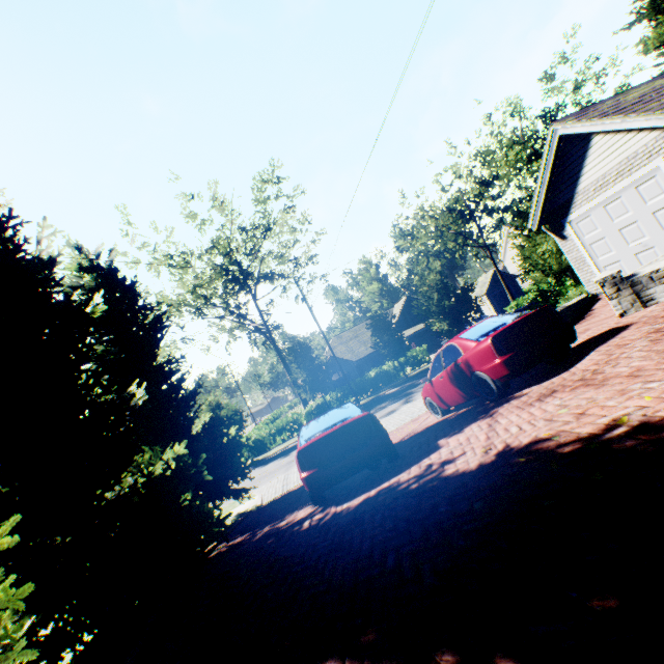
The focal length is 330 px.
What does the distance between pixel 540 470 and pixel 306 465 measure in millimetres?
4001

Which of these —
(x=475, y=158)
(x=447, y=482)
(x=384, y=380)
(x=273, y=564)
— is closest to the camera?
(x=447, y=482)

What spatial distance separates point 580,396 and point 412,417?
36.4 feet

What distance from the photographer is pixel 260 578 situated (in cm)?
451

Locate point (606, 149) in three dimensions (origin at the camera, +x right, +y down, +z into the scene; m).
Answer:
(8.37, -5.55, 10.12)

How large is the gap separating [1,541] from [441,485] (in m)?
4.42

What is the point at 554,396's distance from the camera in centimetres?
467

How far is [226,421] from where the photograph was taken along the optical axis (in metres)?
12.3

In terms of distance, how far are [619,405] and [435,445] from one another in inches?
122

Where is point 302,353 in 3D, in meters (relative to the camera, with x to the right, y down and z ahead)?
(-2.33, 1.67, 26.12)

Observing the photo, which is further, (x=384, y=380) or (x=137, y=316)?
(x=384, y=380)

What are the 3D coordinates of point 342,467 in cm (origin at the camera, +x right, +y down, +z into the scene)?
(20, 243, 595)

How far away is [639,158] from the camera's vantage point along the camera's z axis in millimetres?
9477

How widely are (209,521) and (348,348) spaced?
119 ft

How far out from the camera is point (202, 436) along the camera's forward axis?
484 inches

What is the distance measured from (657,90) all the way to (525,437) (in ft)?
42.4

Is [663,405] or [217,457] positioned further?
[217,457]

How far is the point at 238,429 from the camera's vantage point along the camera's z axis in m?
25.9

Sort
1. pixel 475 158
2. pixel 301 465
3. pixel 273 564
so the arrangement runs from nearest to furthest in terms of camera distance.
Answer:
pixel 273 564, pixel 301 465, pixel 475 158

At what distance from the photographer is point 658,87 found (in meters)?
10.3

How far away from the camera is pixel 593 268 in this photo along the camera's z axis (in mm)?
12148

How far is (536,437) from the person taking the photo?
3.77 m
